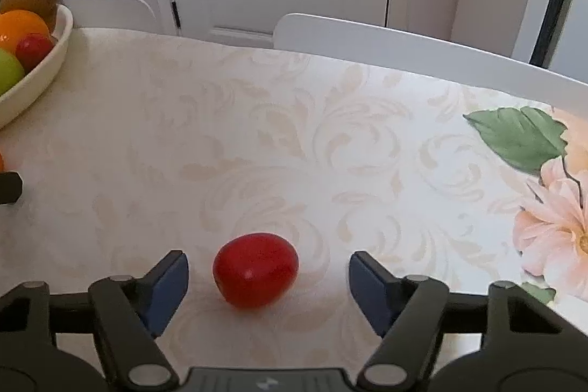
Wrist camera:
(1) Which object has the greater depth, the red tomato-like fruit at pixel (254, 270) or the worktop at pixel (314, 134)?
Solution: The worktop
